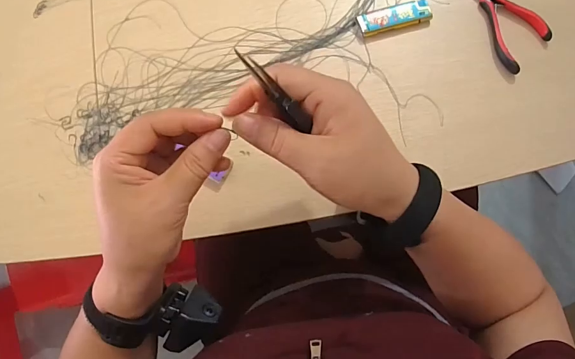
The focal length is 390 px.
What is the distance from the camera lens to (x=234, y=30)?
0.360 metres

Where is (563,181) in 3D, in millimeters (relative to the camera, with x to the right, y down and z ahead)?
(763, 8, 871)

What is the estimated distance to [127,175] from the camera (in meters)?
0.206

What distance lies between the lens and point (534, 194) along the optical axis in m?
0.888

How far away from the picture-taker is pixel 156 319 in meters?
0.265

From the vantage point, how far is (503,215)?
2.901 ft

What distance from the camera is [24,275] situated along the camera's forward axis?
0.596 m

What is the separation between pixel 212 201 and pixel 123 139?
5.73 inches

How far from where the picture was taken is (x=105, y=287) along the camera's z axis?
0.231 metres

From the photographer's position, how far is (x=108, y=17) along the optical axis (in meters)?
0.362

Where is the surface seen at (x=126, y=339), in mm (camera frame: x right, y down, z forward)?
(-113, 120, 255)

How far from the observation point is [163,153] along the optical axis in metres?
0.244

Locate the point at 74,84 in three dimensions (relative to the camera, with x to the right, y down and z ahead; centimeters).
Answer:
(-21.5, -10.0, 35.3)
